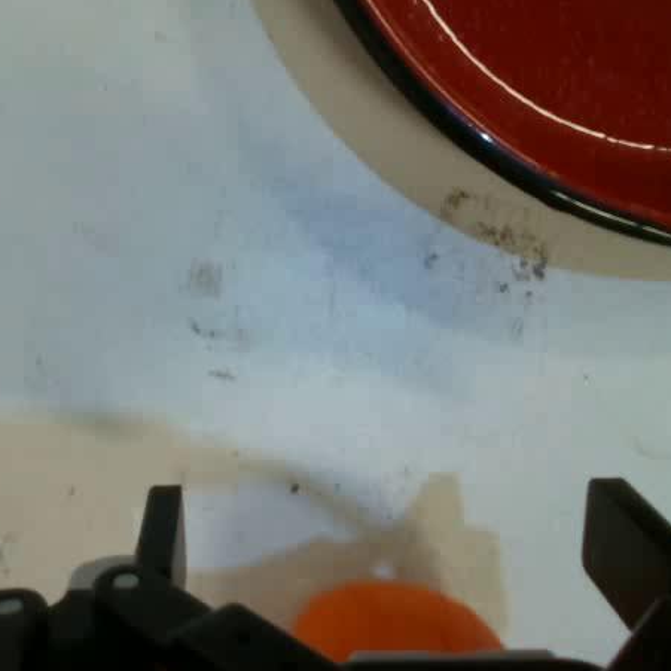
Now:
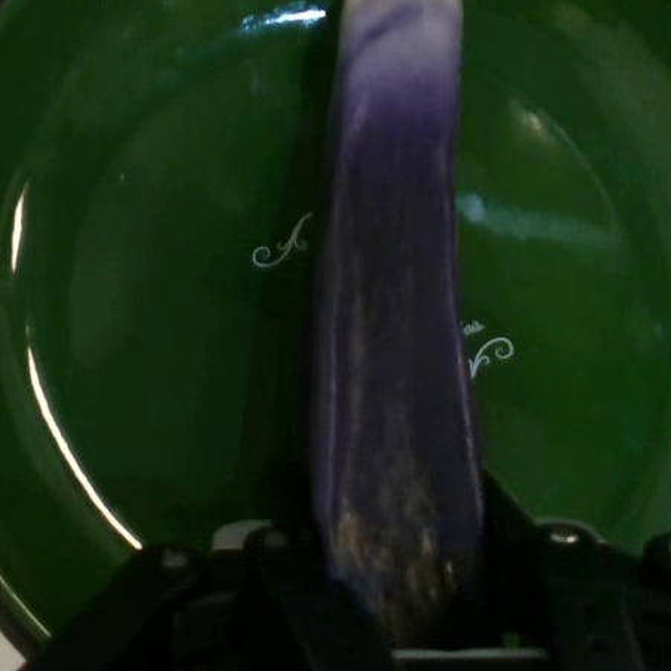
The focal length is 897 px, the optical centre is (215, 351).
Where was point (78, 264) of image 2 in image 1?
out of view
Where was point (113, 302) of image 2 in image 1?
out of view
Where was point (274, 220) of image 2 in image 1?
out of view
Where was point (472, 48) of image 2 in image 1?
out of view
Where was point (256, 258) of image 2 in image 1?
out of view
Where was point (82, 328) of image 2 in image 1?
out of view
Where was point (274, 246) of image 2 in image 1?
out of view
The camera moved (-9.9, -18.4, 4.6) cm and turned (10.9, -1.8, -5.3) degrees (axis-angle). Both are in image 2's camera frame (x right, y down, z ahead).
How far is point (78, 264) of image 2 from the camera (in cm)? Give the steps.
Match in image 1: out of view, so can't triangulate
Depth ≈ 22.5 cm
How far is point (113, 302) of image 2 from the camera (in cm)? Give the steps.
Match in image 1: out of view, so can't triangulate
Depth ≈ 22.5 cm
